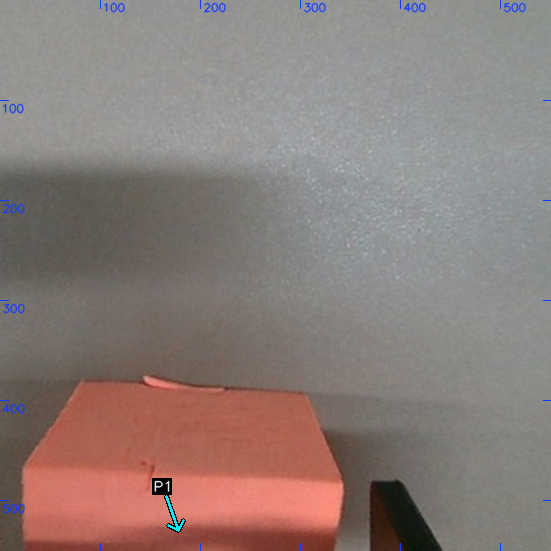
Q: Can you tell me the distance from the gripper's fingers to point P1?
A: 44 millimetres
